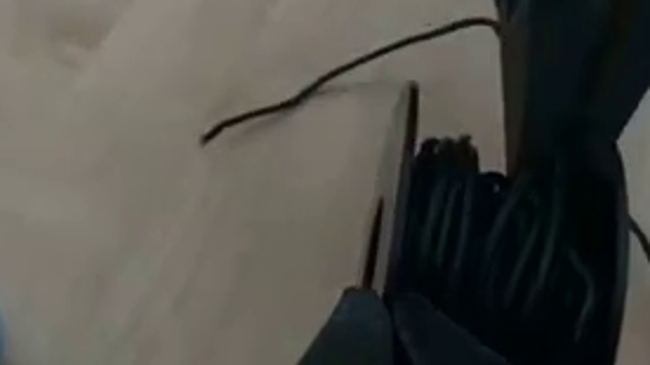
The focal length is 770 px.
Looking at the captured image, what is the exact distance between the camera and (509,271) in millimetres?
129

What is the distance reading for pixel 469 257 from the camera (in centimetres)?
12.9

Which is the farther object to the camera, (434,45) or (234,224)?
(434,45)

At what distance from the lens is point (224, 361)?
0.627 feet

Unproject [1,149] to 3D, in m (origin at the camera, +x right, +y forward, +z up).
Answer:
(-0.093, 0.217, 0.009)

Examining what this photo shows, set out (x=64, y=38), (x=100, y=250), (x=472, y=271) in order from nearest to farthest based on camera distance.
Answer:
1. (x=472, y=271)
2. (x=100, y=250)
3. (x=64, y=38)

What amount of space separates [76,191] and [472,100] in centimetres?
12.7

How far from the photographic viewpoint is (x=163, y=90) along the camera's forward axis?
0.237 m

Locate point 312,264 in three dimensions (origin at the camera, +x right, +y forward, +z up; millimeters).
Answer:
(-4, 209, -23)

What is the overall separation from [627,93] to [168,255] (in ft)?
0.401

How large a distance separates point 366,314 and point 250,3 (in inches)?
7.33

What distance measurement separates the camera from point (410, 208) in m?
0.133

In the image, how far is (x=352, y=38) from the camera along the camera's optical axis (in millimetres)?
258

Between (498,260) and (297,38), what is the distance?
14.5 centimetres

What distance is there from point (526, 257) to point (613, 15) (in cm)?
5.2

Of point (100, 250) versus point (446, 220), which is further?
point (100, 250)

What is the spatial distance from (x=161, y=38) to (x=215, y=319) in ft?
0.328

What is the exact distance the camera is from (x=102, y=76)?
0.777 feet

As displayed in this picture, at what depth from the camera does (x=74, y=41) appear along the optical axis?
243mm

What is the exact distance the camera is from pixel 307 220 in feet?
0.711

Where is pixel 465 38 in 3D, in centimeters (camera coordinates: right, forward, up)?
(4.9, 26.5, 5.0)

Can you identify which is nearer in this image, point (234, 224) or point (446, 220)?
point (446, 220)

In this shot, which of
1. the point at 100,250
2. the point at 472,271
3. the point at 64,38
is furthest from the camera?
the point at 64,38
